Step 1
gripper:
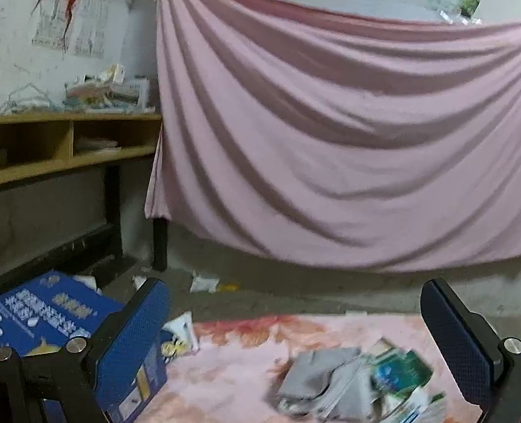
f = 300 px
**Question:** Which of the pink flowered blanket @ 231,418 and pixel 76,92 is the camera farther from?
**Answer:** pixel 76,92

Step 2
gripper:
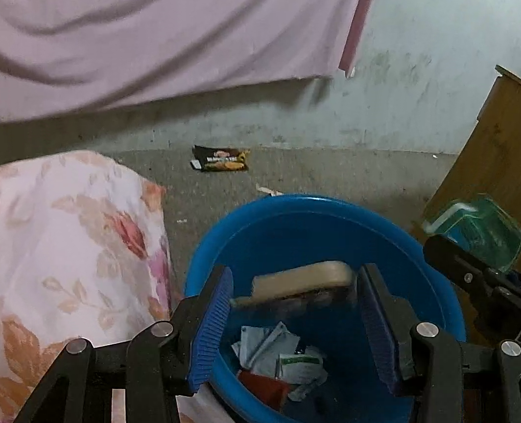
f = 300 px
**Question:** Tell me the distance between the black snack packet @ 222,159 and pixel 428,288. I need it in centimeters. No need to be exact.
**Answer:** 96 centimetres

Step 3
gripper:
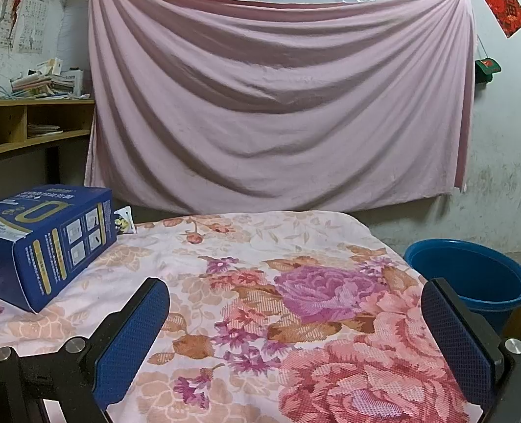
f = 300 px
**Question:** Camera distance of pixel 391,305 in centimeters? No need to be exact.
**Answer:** 27 centimetres

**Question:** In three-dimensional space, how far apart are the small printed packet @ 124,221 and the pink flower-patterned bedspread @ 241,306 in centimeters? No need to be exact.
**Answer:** 25 centimetres

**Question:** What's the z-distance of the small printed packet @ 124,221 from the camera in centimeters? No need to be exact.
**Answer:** 41 centimetres

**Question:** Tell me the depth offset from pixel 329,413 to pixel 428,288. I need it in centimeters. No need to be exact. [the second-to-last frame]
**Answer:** -9 centimetres

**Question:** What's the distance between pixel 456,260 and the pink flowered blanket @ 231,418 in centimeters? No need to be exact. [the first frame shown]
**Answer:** 109 centimetres

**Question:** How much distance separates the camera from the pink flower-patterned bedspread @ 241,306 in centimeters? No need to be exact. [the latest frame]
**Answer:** 26 centimetres

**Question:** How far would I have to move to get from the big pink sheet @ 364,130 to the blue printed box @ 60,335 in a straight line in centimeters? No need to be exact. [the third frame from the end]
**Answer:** 101 centimetres

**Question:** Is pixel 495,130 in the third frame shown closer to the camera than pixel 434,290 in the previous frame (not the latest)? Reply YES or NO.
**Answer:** NO

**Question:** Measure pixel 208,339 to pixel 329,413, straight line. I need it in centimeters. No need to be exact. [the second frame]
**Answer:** 40 centimetres

